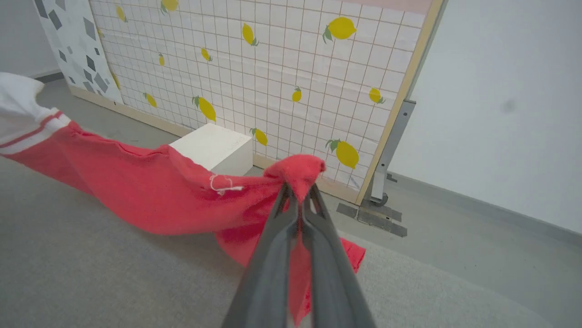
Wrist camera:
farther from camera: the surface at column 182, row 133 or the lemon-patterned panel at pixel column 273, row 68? The surface at column 182, row 133
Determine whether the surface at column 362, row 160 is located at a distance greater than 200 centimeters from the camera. Nope
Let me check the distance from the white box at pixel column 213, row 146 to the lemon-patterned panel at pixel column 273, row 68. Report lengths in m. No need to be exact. About 0.35 meters
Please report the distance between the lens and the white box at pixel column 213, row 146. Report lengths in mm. About 826 millimeters
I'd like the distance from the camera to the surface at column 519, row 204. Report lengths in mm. About 756 millimeters
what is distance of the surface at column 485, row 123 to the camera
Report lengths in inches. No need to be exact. About 27 inches
